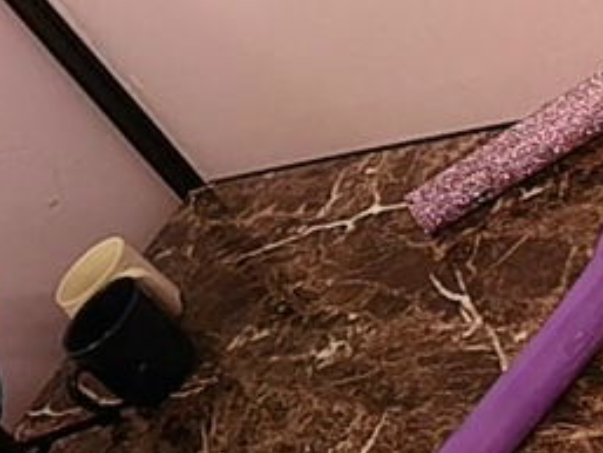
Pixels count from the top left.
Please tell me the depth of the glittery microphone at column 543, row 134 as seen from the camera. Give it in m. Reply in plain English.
About 0.579 metres from the camera.
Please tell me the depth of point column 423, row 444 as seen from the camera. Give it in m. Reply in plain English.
About 0.469 metres from the camera.
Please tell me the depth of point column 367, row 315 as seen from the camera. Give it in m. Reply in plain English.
About 0.602 metres from the camera.
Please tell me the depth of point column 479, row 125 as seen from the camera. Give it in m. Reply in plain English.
About 0.731 metres from the camera.
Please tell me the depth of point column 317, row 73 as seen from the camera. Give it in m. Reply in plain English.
About 0.791 metres from the camera.
